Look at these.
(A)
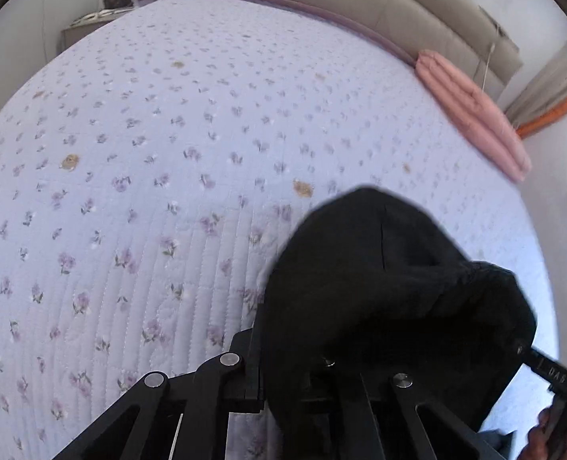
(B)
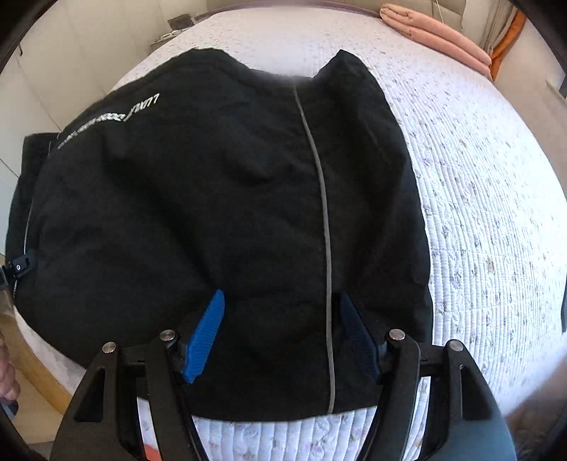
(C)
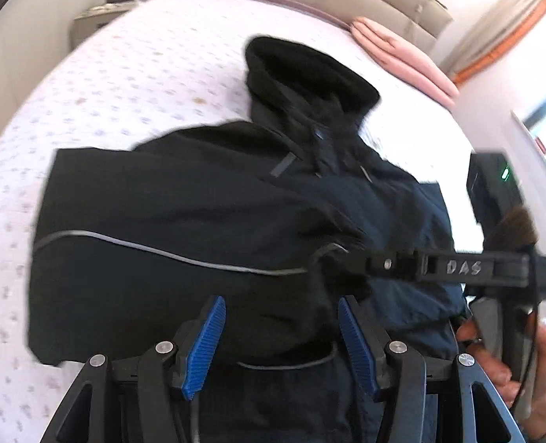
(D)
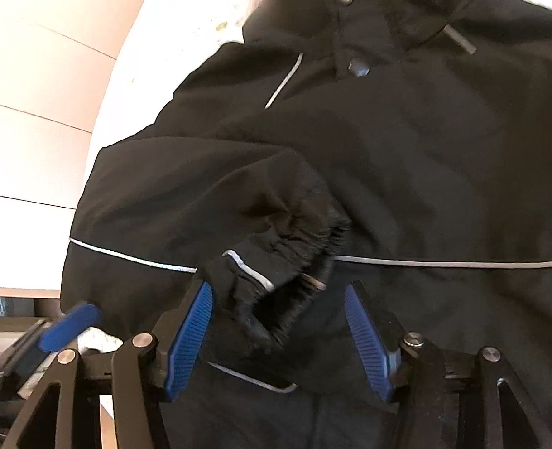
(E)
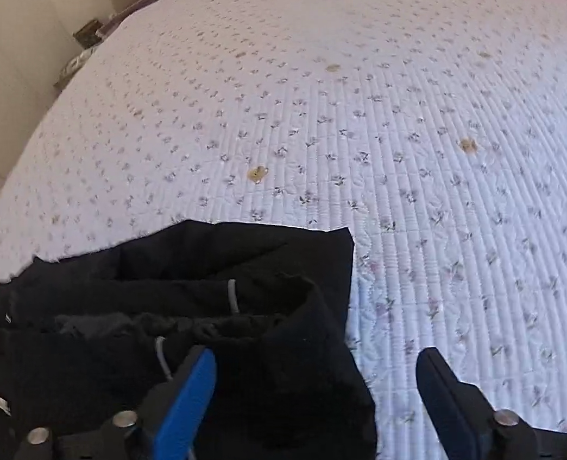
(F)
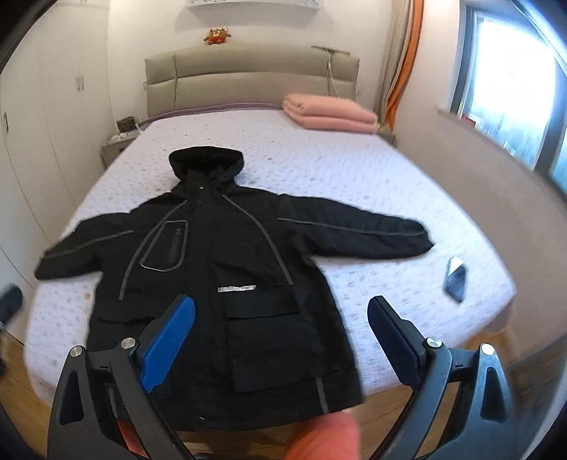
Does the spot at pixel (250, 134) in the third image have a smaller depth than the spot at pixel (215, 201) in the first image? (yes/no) no
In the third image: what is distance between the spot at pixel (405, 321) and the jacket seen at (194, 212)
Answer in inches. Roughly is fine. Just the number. 10
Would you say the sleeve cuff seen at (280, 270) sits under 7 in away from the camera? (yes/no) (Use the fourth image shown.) yes
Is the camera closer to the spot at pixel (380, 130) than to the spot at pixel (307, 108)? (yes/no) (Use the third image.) no
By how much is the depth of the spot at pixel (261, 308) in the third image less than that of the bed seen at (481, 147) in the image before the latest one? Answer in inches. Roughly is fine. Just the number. 4
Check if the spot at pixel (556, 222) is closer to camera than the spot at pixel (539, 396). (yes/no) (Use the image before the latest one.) no
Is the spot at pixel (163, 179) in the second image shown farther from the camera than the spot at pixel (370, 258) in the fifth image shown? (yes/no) no
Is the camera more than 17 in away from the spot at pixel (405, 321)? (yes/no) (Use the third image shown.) no
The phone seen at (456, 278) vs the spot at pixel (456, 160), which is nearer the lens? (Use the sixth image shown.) phone seen at (456, 278)
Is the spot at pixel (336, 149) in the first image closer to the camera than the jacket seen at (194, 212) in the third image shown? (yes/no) no
